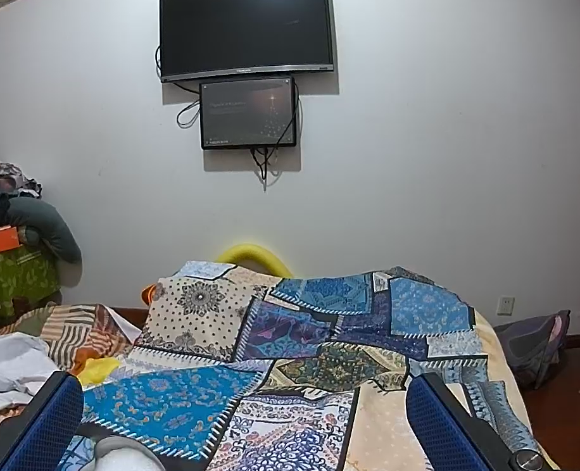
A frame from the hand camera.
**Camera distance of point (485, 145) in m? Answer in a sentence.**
That's 1.55 m.

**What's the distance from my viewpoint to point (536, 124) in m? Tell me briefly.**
Roughly 1.50 m from the viewpoint.

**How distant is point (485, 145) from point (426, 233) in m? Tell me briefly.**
0.49 m or so.

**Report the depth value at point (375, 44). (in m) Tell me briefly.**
About 1.51 m.

